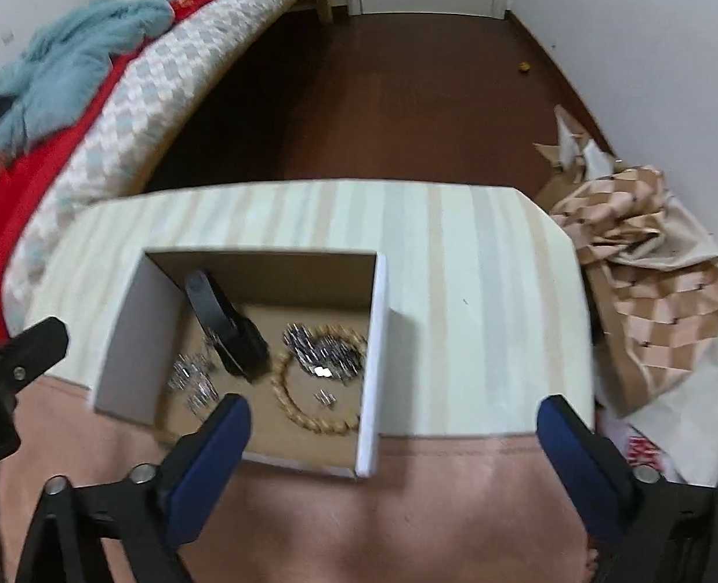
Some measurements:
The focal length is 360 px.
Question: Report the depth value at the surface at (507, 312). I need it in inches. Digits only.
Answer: 9.5

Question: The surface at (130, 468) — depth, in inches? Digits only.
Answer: 8.4

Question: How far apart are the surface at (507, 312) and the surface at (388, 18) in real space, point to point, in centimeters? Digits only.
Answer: 207.9

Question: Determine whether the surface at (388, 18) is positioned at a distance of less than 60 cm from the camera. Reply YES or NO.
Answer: NO.

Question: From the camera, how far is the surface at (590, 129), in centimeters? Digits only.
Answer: 93.4

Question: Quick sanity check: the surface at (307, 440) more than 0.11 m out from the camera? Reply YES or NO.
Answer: YES.

